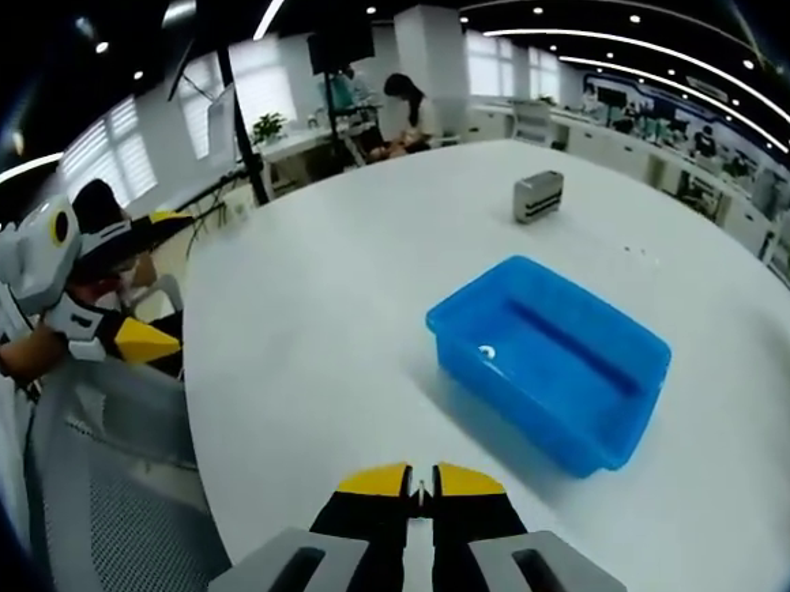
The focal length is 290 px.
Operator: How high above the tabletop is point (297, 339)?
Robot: Approximately 0.0 cm.
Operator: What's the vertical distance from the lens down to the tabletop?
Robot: Approximately 19.9 cm.
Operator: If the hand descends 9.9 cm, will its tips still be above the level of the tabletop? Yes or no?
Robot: No.
